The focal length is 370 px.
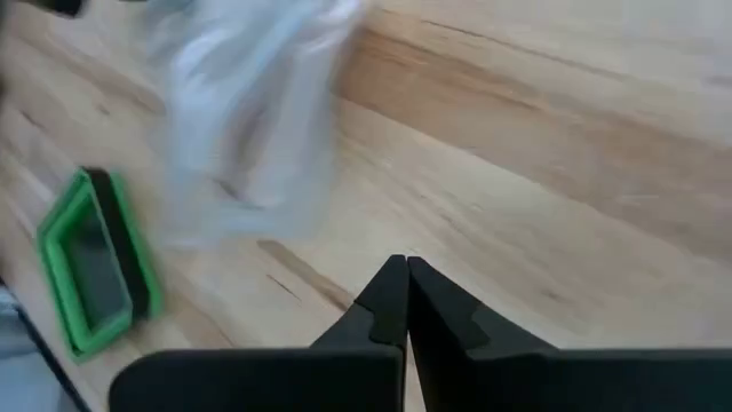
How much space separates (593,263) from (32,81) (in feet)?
1.46

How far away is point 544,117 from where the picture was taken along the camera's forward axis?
0.398ft

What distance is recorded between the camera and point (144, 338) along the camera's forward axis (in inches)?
10.08

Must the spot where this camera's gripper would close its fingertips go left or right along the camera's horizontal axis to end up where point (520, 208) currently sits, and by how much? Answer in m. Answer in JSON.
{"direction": "right", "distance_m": 0.041}

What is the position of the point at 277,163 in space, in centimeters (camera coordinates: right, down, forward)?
(-4.6, -2.2, 18.2)

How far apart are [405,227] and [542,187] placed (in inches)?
2.08

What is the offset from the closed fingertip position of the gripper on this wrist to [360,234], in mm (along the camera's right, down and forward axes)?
(-15, -7, 51)

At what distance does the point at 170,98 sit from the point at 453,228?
189mm

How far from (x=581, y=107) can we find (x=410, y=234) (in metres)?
0.07

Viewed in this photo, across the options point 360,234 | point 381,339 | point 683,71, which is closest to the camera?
point 381,339

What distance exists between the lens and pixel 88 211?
10.52 inches

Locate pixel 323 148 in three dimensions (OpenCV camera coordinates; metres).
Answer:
(-0.022, -0.027, 0.167)

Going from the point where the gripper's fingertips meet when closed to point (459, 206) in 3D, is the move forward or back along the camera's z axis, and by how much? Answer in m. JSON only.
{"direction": "forward", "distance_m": 0.028}

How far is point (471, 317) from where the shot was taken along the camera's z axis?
0.07 meters

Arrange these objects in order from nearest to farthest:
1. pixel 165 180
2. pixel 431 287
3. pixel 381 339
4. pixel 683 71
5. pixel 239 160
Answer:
1. pixel 381 339
2. pixel 431 287
3. pixel 683 71
4. pixel 239 160
5. pixel 165 180

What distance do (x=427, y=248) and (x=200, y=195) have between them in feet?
0.46

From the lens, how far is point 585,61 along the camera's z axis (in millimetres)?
114

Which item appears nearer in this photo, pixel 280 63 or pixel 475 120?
pixel 475 120

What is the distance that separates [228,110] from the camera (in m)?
0.20

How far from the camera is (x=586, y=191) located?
11.7 cm

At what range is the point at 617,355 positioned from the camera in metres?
0.04

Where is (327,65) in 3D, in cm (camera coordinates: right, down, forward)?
(-1.9, -6.3, 16.3)

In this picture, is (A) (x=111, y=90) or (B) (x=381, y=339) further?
(A) (x=111, y=90)

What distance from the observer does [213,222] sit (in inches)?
8.26

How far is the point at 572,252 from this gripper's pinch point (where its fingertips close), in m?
0.06

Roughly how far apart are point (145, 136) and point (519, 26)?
0.23m

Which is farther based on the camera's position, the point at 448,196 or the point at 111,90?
the point at 111,90
